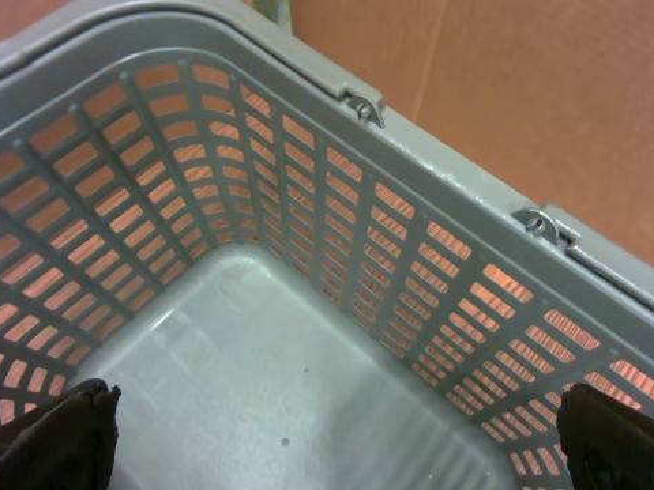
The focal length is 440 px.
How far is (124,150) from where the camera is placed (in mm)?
308

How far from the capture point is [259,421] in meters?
0.402

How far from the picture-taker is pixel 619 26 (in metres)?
0.311

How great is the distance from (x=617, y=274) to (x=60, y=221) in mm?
332

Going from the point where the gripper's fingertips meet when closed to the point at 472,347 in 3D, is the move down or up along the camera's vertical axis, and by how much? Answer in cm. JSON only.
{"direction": "down", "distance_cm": 3.7}

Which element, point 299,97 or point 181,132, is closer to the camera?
point 299,97

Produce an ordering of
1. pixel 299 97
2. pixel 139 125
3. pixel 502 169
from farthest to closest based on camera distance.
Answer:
pixel 502 169, pixel 139 125, pixel 299 97

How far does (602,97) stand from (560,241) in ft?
0.785

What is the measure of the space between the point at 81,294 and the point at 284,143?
0.213m

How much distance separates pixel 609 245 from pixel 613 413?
13.0 cm

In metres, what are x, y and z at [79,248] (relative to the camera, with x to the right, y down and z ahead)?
(-0.192, 0.003, 0.352)

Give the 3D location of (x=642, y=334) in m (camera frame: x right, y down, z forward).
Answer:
(0.136, 0.038, 0.182)

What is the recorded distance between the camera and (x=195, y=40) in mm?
274

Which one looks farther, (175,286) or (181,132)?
(175,286)

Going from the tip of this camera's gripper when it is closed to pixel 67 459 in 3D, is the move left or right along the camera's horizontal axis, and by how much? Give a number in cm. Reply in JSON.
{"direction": "left", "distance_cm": 4.9}

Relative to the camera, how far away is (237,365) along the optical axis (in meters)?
0.426

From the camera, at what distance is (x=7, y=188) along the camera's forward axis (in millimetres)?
264

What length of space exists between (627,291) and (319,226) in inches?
8.48

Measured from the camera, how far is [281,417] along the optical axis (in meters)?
0.403

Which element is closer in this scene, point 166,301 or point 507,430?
point 507,430

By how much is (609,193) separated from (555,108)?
0.097 meters

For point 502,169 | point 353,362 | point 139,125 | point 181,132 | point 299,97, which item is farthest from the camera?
point 502,169

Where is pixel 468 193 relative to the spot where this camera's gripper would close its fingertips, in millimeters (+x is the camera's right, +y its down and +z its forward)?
(62, -59, 110)

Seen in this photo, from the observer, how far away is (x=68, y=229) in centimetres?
34.2

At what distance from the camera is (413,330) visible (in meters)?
0.348

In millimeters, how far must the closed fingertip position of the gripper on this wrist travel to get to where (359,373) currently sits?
338

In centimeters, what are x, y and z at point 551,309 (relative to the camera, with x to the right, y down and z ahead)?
(11.1, 3.2, 21.3)
